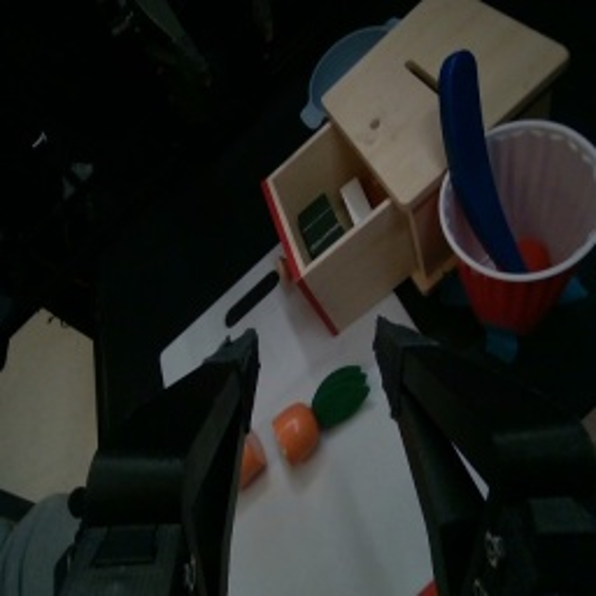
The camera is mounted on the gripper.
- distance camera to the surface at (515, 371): 30.9 cm
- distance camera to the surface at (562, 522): 7.0 cm
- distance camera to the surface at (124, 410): 48.6 cm
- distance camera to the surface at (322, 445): 34.9 cm
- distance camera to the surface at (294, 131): 57.4 cm
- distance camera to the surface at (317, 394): 35.0 cm
